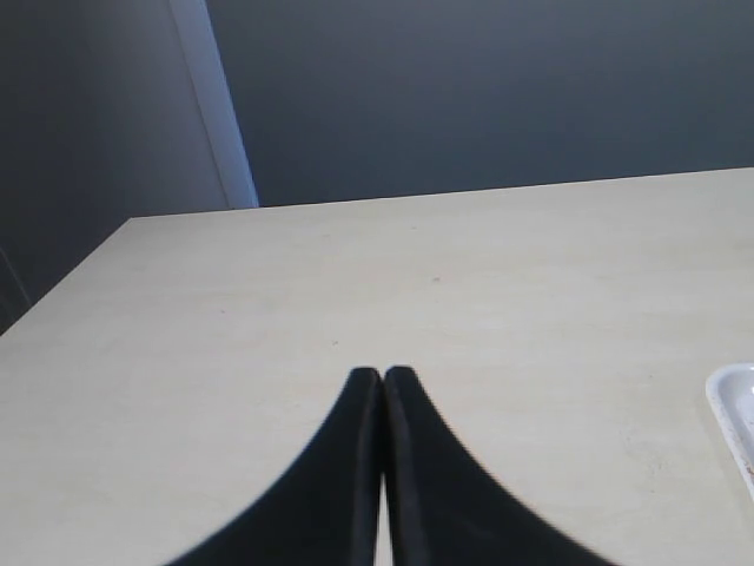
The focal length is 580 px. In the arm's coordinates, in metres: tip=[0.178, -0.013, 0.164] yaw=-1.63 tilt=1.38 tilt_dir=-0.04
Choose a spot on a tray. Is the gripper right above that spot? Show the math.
Tray: at (738, 413)
Where the gripper would land: below the image
Error right in the image ~ 0.199 m
Error up in the image ~ 0.168 m
Image right, in the arm's axes = (cos(yaw), sin(yaw)) = (cos(-1.63), sin(-1.63)) = (-0.059, -0.998)
Image up, in the arm's axes = (-sin(yaw), cos(yaw)) = (0.998, -0.059)
Move = error right * image right + error up * image up = 0.199 * (-0.059, -0.998) + 0.168 * (0.998, -0.059) = (0.156, -0.209) m
Target = tip + move = (0.178, -0.013) + (0.156, -0.209) = (0.334, -0.222) m
Length of the move = sqrt(0.156**2 + (-0.209)**2) = 0.261 m
Lined up (within 0.02 m)? 0.261 >= 0.02, so no
